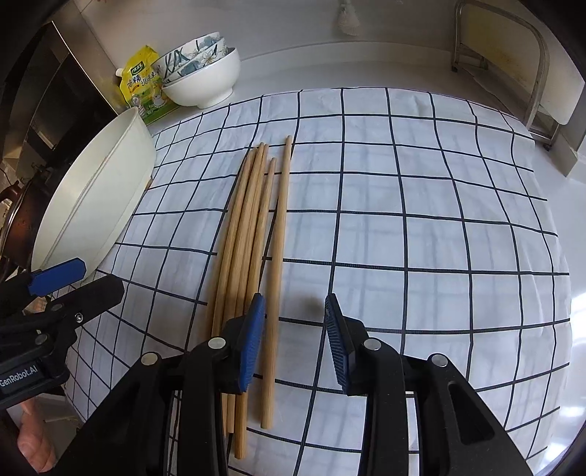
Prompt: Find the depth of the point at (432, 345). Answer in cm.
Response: 10.6 cm

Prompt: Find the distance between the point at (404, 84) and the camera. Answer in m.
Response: 0.226 m

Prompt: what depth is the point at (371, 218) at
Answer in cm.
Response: 14.9 cm

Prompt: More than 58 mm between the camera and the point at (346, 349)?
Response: yep

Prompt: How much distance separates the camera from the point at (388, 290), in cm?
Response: 12.7 cm

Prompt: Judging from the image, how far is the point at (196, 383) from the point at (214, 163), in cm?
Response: 21.5 cm

